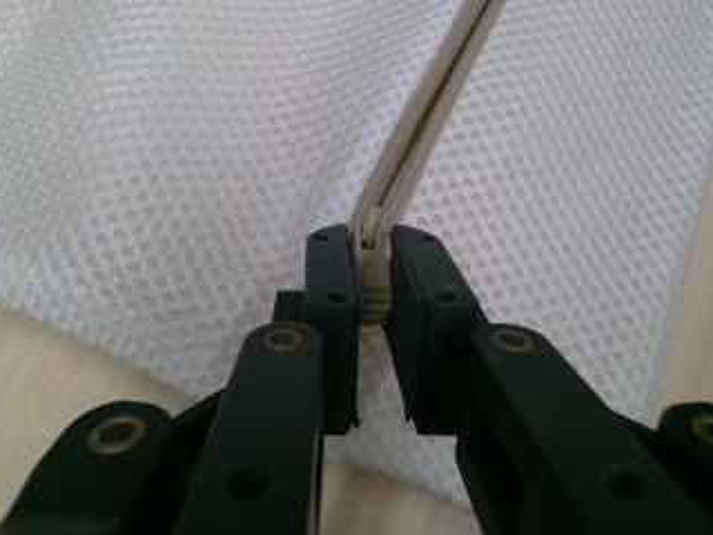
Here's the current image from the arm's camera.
farther one between the spot at pixel column 408, row 174 and the spot at pixel column 495, row 70: spot at pixel column 495, row 70
the spot at pixel column 359, row 239 distance to camera (mm): 116
the spot at pixel column 422, row 498 z distance from camera (mm): 120
farther from viewpoint the spot at pixel column 119, row 186 vs the spot at pixel column 437, row 27: spot at pixel column 437, row 27
distance from camera to the spot at pixel column 422, row 161 (mm): 134
